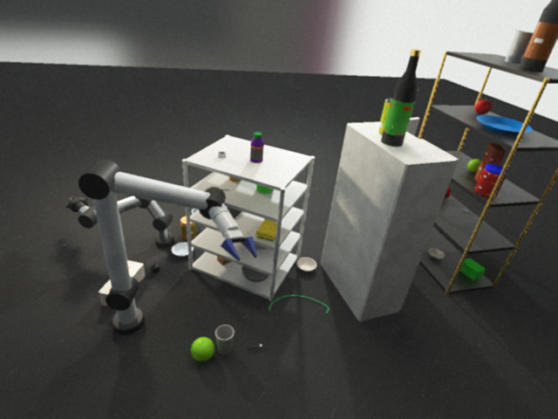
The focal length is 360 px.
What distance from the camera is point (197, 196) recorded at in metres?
1.219

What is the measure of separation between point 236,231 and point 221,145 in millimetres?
460

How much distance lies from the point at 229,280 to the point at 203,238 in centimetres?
22.2

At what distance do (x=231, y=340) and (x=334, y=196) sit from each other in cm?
71.9

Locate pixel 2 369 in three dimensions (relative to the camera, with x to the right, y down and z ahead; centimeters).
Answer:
(-90.9, 52.5, 116.7)

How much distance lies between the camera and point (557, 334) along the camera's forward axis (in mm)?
1501

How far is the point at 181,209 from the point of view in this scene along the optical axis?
2.057 meters

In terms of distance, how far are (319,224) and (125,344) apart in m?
1.168

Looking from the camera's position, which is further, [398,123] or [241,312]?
[241,312]

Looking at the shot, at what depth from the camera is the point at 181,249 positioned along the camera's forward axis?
175.4 cm

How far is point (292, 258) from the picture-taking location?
1.748m

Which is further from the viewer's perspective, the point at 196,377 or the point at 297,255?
the point at 297,255

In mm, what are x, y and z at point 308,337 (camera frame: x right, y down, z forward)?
(113, 496, 1380)

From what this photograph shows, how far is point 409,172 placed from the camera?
1.112 meters

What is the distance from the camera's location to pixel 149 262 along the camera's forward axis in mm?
1661

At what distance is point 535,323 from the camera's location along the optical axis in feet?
5.068

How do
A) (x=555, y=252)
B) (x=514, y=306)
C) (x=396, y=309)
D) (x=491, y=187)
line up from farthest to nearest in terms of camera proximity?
(x=555, y=252) → (x=514, y=306) → (x=396, y=309) → (x=491, y=187)

